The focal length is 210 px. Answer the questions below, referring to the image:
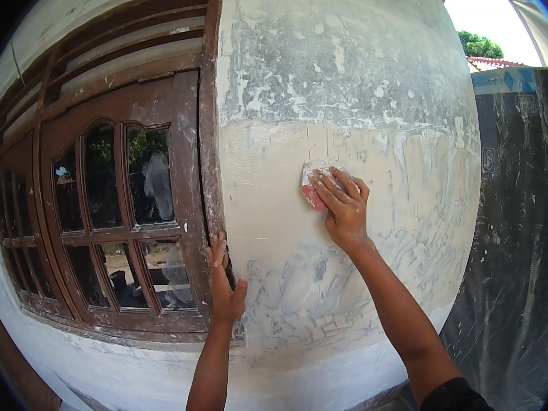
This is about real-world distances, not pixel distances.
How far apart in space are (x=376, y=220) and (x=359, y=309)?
25.3 centimetres

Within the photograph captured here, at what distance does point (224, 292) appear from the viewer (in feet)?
1.18

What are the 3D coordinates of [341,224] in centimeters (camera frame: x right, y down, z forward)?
(11.3, 3.1, 33.9)

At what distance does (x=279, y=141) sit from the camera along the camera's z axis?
14.52 inches

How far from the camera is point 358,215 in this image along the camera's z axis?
1.113 ft

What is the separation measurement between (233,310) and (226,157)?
0.28 m

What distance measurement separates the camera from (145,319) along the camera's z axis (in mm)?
419

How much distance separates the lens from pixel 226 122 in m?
0.34

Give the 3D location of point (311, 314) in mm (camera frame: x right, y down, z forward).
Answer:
(89, 264, 454)

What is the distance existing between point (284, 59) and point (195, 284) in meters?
0.51

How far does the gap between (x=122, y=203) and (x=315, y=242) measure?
42.2 centimetres

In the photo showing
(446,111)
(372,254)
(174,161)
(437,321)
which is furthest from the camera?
(437,321)

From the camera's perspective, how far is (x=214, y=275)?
14.54 inches

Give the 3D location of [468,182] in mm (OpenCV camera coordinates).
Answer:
(674, -89, 495)

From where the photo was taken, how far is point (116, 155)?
34.9cm

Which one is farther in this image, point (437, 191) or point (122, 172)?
point (437, 191)

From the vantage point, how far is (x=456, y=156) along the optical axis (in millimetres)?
465

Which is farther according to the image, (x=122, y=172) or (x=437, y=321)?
(x=437, y=321)

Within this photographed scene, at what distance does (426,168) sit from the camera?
44.4 centimetres

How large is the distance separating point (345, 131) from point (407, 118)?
0.19m

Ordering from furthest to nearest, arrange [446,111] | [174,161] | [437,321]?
[437,321] → [446,111] → [174,161]

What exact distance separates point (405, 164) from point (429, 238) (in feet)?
0.82
